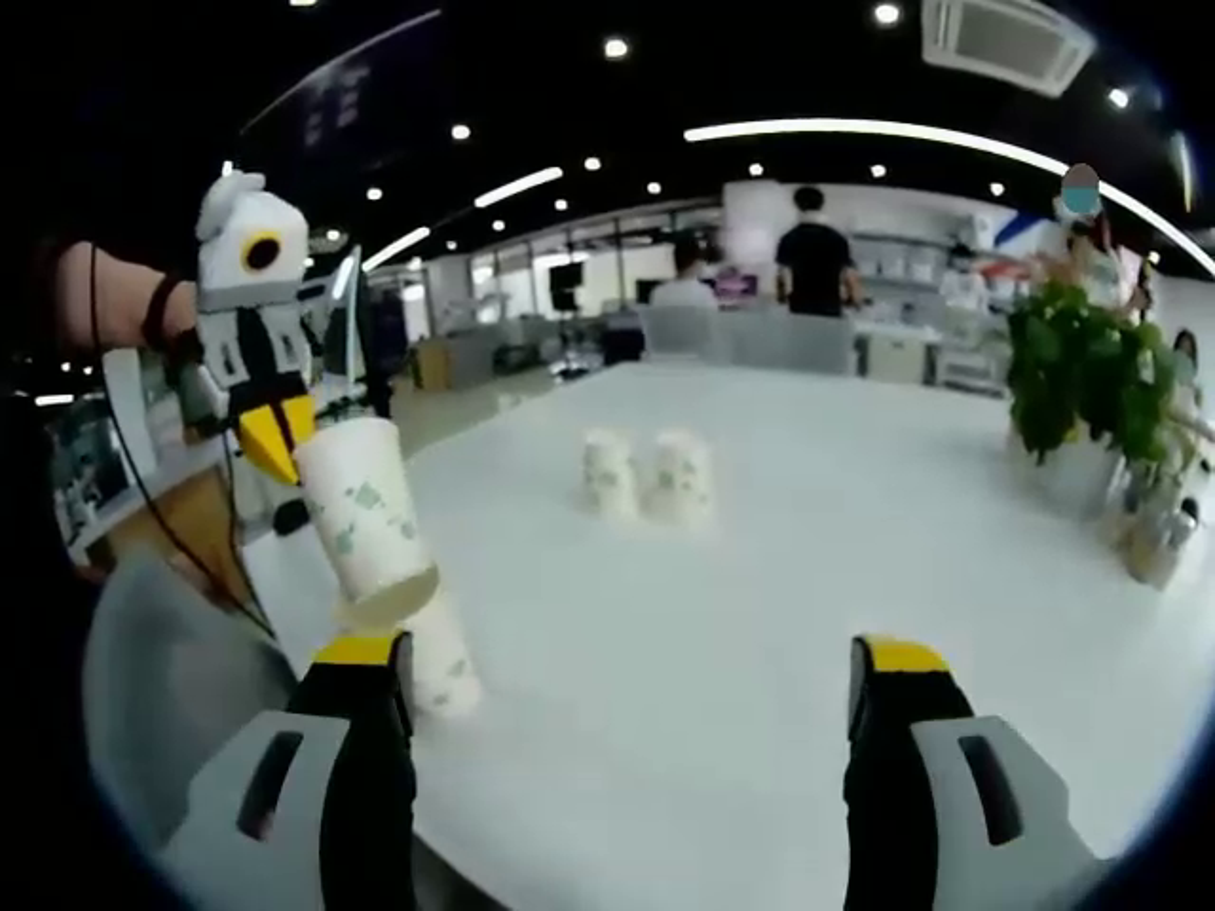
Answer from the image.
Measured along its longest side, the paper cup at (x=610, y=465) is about 3.5 in.
